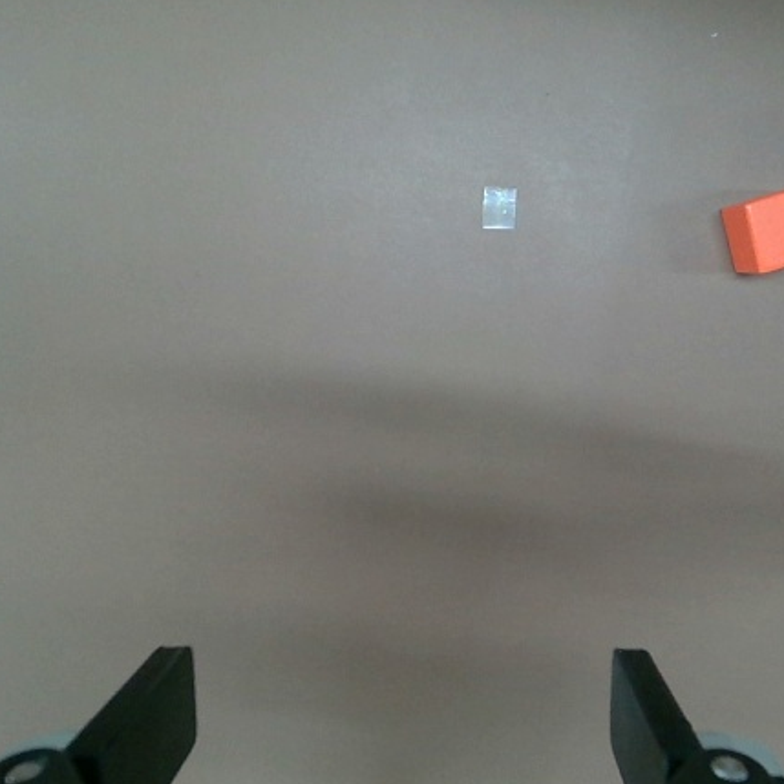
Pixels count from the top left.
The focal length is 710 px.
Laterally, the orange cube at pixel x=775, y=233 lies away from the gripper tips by 23 centimetres right.
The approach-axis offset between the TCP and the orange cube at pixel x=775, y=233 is 33 centimetres.
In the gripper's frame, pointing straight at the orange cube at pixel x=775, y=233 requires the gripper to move up.
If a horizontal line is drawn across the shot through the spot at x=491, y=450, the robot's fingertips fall below it.
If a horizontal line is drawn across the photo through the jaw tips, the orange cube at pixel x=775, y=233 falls above it.
